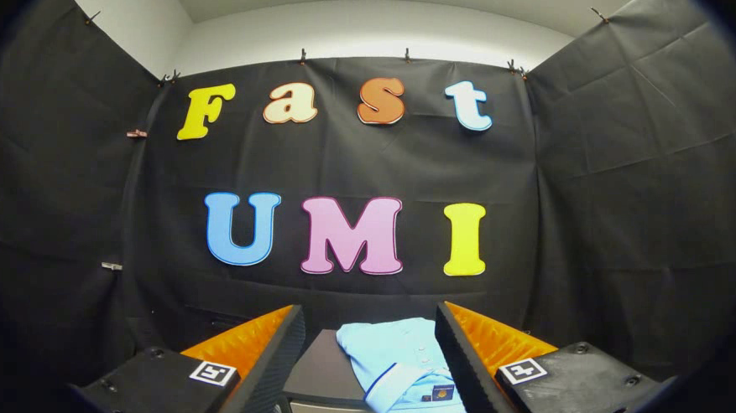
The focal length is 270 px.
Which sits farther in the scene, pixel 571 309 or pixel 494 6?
pixel 494 6

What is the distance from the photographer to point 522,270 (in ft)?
2.897

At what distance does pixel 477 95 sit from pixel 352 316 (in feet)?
3.686

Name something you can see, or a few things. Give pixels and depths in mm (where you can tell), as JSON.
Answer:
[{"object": "light blue folded garment", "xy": [394, 367]}, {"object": "washing machine", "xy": [320, 375], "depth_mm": 376}]

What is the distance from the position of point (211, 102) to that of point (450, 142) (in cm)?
108.5

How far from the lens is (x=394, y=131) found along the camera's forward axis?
1.011 m

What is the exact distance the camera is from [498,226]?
917mm

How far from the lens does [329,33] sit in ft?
4.318

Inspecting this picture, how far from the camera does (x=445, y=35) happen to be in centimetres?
133.3

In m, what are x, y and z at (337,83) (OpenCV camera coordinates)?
(-0.132, -0.603, 1.062)

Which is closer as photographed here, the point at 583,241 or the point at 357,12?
the point at 583,241

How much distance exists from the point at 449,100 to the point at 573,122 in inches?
20.61

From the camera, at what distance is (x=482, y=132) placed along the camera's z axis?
993mm

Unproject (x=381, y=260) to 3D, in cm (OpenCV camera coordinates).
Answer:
(4.4, 21.1, 90.7)

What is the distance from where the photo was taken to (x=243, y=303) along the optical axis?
0.871 meters

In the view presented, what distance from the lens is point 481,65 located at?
3.505 ft

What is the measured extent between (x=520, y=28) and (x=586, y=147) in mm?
1550

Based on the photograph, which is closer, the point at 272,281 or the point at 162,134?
the point at 272,281
